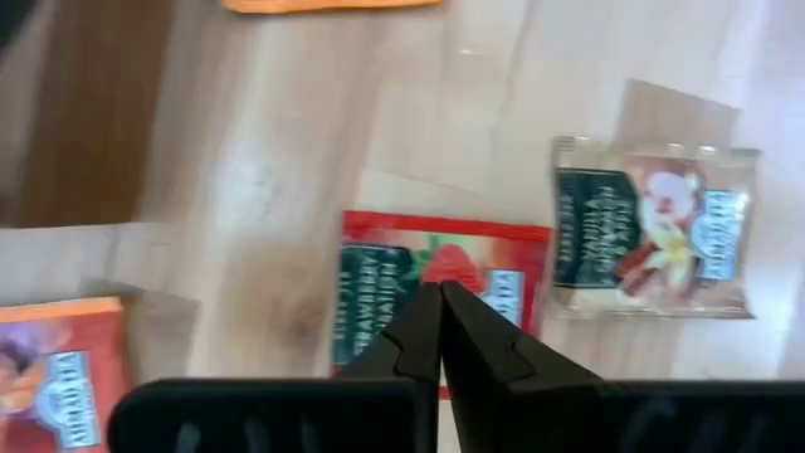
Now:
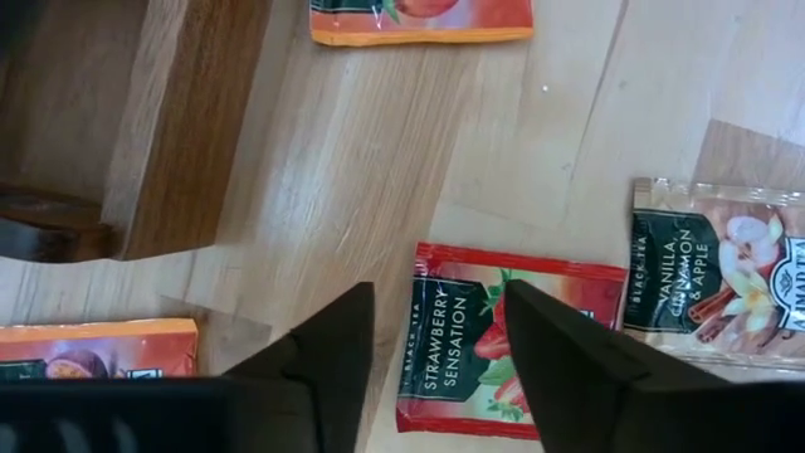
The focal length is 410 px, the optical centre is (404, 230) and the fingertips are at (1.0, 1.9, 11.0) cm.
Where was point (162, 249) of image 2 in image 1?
[64, 220]
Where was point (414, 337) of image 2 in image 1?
[344, 306]
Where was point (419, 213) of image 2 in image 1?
[344, 181]
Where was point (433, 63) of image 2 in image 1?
[351, 29]
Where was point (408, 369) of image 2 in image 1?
[339, 338]
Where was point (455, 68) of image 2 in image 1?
[374, 33]
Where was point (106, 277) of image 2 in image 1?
[19, 255]
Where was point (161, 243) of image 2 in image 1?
[61, 213]
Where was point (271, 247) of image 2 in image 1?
[195, 222]
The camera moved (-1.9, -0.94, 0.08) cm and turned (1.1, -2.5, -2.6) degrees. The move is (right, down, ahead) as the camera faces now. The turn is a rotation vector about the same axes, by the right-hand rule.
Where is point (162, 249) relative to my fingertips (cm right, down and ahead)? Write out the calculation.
Match in image 1: (64, 220)
Lens distortion: small
With the camera's turn undone = (64, 220) rotated by (-1.1, 2.5, 2.6) degrees = (94, 214)
Disparity in x = 94 - 162 = -68 px
Pixels from centre = 94 - 404 = -310 px
Depth = (focal length × move right - pixels from centre × move ahead) / disparity = (410 × (-1.9) - (-310) × 0.08) / (-68) = (-779 - (-24.8)) / (-68) = -754.2 / (-68) = 11.1 cm
Right of the camera = (x - centre x) × depth / focal length = (162 - 404) × 11.1 / 410 = -6.6 cm
Down from the camera = (y - centre y) × depth / focal length = (249 - 230) × 11.1 / 410 = 0.5 cm
Offset = (right, down, depth) - fingertips = (-6.6, 0.5, 11.1) - (1.0, 1.9, 11.0) = (-7.6, -1.4, 0.1) cm
Between the fingers? no
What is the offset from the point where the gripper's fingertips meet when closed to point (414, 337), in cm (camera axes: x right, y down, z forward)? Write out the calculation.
Match in image 1: (344, 306)
Lens distortion: small
With the camera's turn undone = (344, 306) rotated by (-1.1, 2.5, 2.6) degrees = (358, 311)
Disparity in x = 358 - 414 = -56 px
Pixels from centre = 358 - 404 = -46 px
Depth = (focal length × move right - pixels from centre × move ahead) / disparity = (410 × (-1.9) - (-46) × 0.08) / (-56) = (-779 - (-3.68)) / (-56) = -775.32 / (-56) = 13.8 cm
Right of the camera = (x - centre x) × depth / focal length = (414 - 404) × 13.8 / 410 = 0.3 cm
Down from the camera = (y - centre y) × depth / focal length = (337 - 230) × 13.8 / 410 = 3.6 cm
Offset = (right, down, depth) - fingertips = (0.3, 3.6, 13.8) - (1.0, 1.9, 11.0) = (-0.7, 1.7, 2.8) cm
Between the fingers? no
